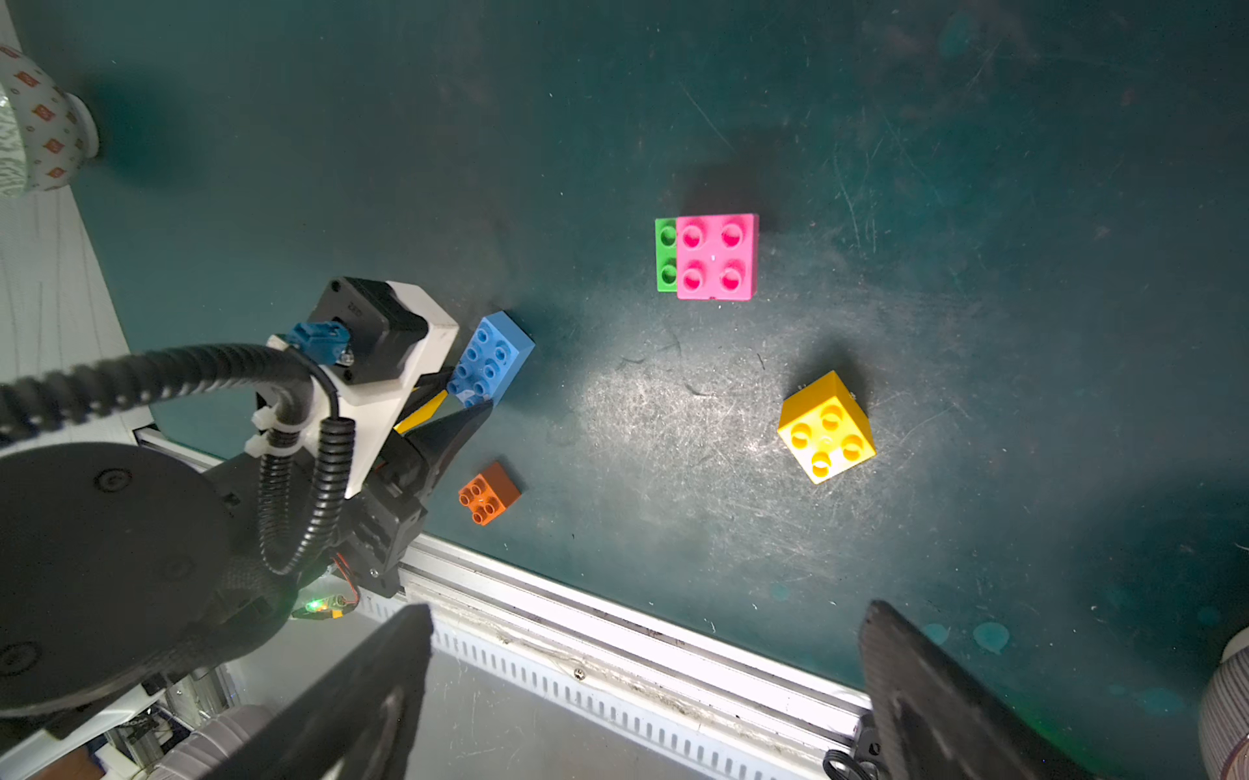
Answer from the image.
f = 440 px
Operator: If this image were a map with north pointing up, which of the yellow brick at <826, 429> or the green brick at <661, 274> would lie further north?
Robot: the green brick
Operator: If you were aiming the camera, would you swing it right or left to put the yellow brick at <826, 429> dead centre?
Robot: right
